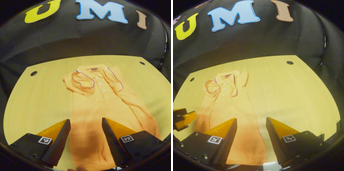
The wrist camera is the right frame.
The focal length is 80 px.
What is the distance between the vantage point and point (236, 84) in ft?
1.352

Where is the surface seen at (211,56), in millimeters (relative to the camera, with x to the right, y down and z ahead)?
(-414, -300, 541)

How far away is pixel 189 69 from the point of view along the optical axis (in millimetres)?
575

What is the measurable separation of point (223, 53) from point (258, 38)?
0.323 m

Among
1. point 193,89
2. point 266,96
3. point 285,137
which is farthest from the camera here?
point 193,89

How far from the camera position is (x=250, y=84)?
0.410 m

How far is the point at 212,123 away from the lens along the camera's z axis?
0.231m

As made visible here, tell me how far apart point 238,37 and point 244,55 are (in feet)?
0.624

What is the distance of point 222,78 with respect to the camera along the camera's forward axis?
47.4 centimetres

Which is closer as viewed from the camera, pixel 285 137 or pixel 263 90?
pixel 285 137

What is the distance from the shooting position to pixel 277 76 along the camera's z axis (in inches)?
17.36

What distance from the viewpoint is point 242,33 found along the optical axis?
1.428 feet

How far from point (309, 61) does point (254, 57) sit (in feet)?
1.747

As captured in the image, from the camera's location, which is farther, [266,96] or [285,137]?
[266,96]

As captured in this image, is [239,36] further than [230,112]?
Yes

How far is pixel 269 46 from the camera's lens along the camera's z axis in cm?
56.5

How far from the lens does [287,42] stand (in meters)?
0.533

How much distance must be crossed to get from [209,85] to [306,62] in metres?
0.846

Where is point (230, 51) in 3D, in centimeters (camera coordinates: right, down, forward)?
(-22.4, -32.8, 54.6)

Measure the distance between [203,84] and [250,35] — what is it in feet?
1.778

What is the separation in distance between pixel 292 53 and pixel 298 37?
0.689ft

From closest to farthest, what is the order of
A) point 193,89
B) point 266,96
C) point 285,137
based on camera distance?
point 285,137, point 266,96, point 193,89

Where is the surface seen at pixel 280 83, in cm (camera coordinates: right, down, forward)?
(11.5, -1.5, 39.5)
